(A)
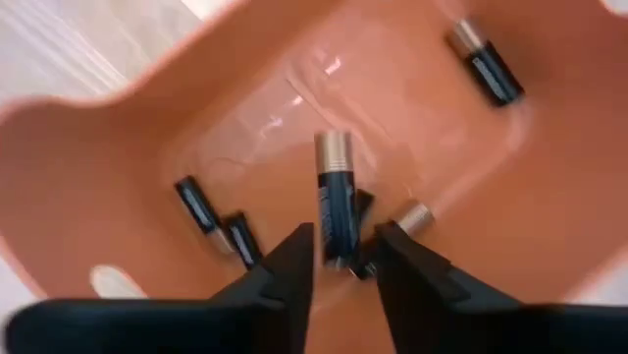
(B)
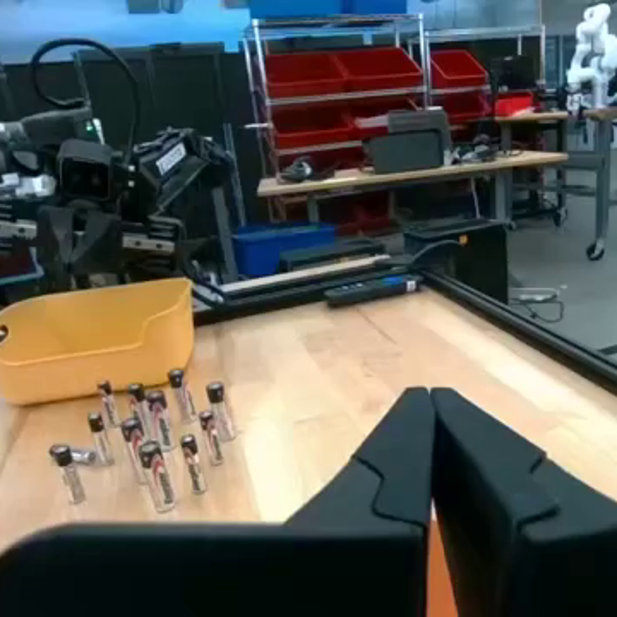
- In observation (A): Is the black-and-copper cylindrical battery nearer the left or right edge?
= right
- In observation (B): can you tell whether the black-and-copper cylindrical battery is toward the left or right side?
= left
